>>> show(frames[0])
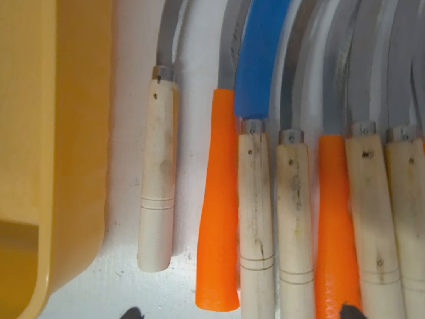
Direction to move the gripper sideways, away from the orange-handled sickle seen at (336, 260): left.
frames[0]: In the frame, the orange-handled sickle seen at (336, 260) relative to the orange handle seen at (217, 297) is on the right.
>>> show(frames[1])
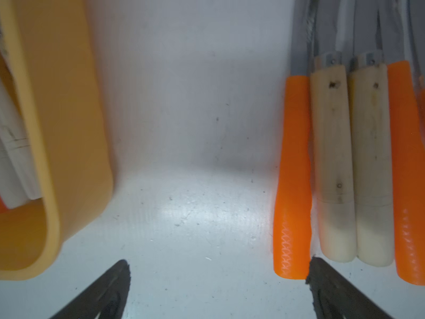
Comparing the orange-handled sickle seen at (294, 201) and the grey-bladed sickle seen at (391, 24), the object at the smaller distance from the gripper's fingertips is the orange-handled sickle.
